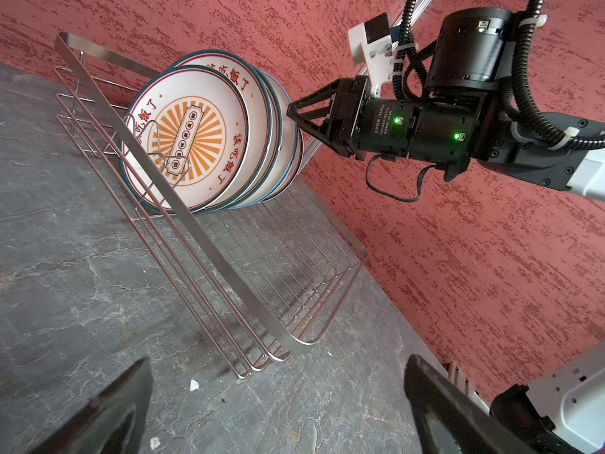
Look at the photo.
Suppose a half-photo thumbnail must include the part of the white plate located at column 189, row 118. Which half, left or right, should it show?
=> Left.
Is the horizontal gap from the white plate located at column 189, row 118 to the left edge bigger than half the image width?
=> No.
